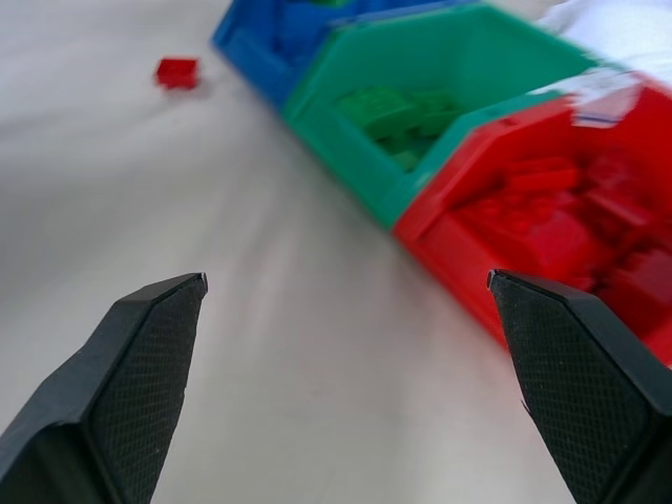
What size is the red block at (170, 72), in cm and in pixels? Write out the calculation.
Physical size ≈ 3.3 cm
Endpoints: (155, 72), (197, 74)
Size in the image = √((197 − 155)² + (74 − 72)²) = 42 px
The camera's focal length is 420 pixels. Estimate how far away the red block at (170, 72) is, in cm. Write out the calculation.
Distance = focal length × physical size / size in the image = 420 × 3.3 / 42 = 33.0 cm
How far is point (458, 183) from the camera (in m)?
0.21
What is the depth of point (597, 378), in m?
0.06
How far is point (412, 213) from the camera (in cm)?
21.5
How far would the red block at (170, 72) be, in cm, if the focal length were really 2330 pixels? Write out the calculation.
Distance = focal length × physical size / size in the image = 2330 × 3.3 / 42 = 183.1 cm
